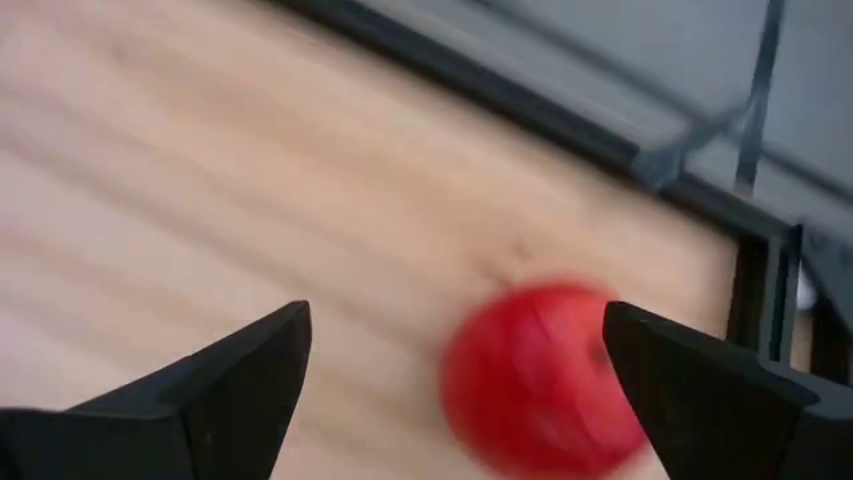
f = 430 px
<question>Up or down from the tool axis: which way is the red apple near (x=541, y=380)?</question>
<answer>down</answer>
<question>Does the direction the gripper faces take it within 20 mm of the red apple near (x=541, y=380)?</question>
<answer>no</answer>
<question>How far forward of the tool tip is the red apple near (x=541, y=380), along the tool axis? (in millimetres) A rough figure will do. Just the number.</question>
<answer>25</answer>
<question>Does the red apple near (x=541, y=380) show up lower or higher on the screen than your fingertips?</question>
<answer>lower</answer>
